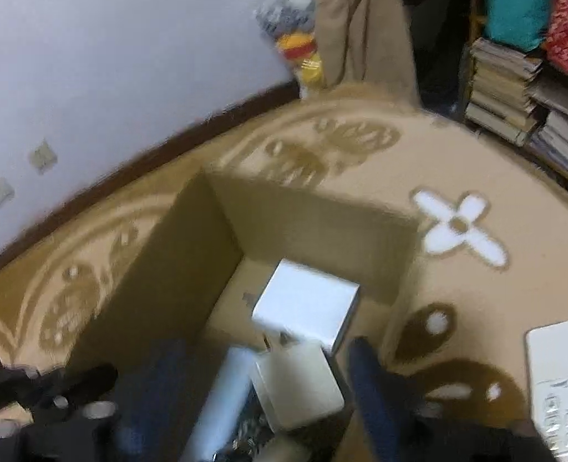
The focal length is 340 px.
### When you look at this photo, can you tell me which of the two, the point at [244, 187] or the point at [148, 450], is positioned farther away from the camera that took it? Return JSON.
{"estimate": "point at [244, 187]"}

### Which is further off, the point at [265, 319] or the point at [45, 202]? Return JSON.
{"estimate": "point at [45, 202]"}

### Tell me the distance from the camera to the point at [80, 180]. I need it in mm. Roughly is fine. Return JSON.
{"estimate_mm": 1071}

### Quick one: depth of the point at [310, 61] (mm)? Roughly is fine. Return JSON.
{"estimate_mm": 1018}

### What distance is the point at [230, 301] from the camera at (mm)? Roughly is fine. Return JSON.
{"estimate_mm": 271}

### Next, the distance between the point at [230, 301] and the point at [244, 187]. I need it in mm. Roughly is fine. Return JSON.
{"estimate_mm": 103}

